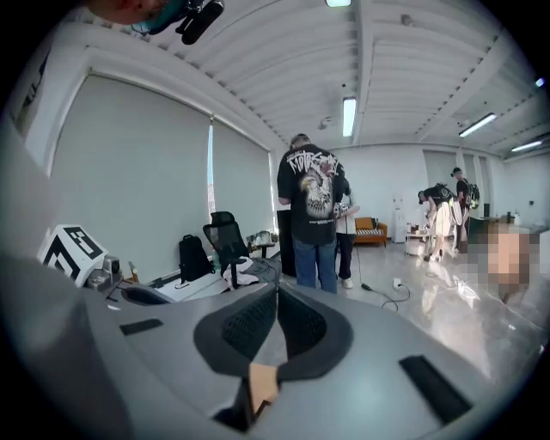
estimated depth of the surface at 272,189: 10.9 ft
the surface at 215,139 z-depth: 5.7 ft
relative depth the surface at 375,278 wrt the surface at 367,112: -1.1 ft
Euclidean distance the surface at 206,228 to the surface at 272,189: 7.4 ft
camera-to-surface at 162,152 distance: 3.6 ft
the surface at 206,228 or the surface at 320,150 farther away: the surface at 206,228
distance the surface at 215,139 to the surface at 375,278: 10.5 ft
